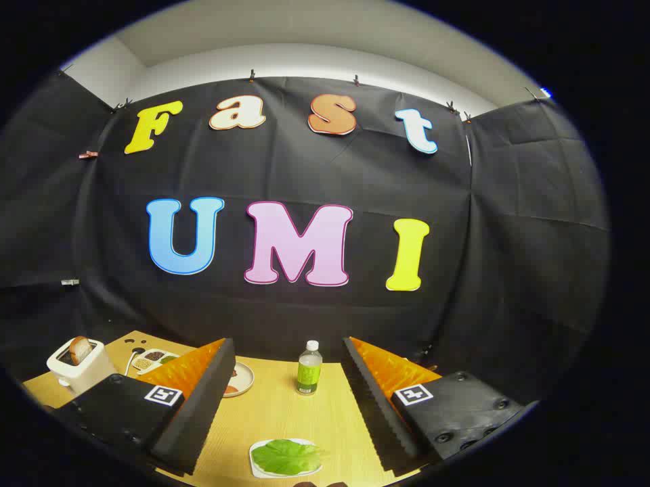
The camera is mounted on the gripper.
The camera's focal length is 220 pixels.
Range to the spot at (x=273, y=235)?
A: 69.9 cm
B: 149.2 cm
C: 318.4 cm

A

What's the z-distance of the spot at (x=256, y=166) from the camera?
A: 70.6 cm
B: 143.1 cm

A

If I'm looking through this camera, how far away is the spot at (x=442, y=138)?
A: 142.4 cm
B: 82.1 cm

B

